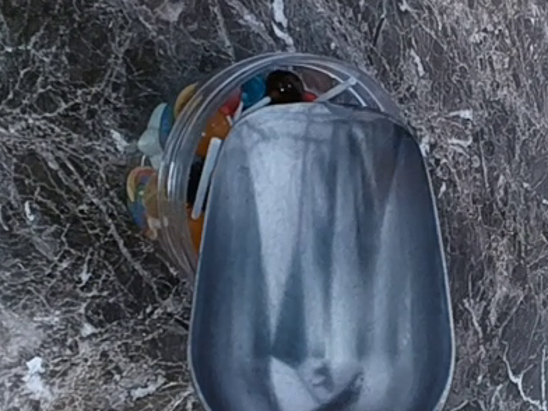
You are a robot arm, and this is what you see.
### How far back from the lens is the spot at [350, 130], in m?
0.101 meters.

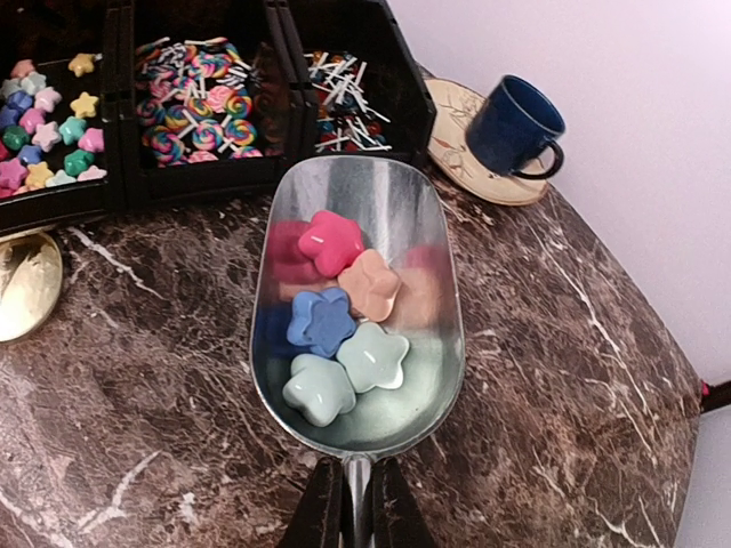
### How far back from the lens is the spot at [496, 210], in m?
0.397 meters.

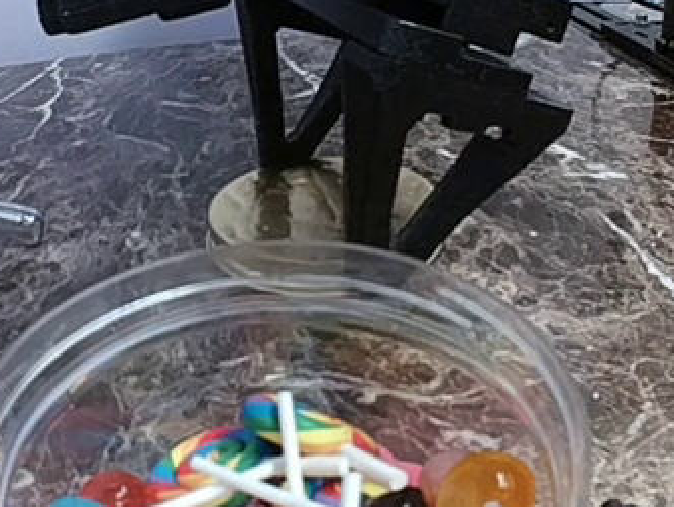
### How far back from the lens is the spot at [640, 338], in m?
0.191 meters.

